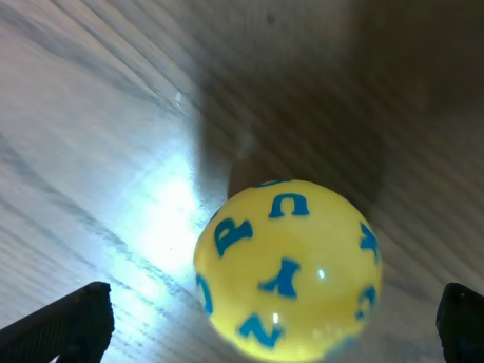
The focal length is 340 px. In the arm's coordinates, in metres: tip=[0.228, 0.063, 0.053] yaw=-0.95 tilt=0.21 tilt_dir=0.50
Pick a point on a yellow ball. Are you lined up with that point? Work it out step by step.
Yellow ball: at (287, 274)
Spot straight below the gripper: (266, 299)
Error right in the picture ≈ 0.006 m
Error up in the picture ≈ 0.007 m
Picture right, in the arm's axes = (cos(yaw), sin(yaw)) = (cos(-0.95), sin(-0.95)) = (0.582, -0.813)
Picture up, in the arm's axes = (-sin(yaw), cos(yaw)) = (0.813, 0.582)
Move = error right × picture right + error up × picture up = 0.006 × (0.582, -0.813) + 0.007 × (0.813, 0.582) = (0.009, -0.001) m
Target = tip + move = (0.228, 0.063) + (0.009, -0.001) = (0.237, 0.062) m
Distance to move = √(0.009² + (-0.001)²) = 0.009 m
Lined up (within 0.02 m)? 0.009 < 0.02, so yes
